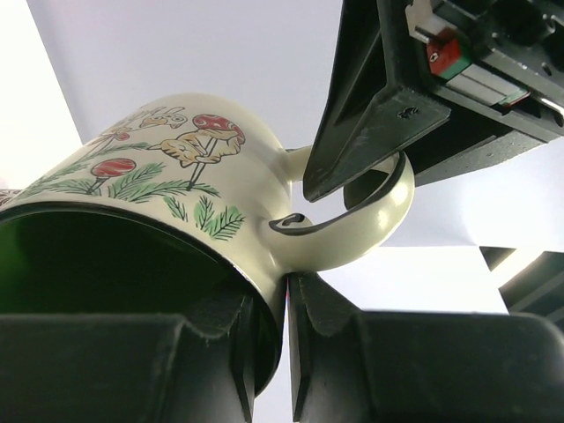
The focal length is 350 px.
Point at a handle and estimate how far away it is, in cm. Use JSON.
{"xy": [306, 247], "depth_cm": 10.7}
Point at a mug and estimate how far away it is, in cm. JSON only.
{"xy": [192, 171], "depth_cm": 10.7}
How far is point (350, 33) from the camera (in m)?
0.132
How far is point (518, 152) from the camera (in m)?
0.118
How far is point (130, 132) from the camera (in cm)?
12.0
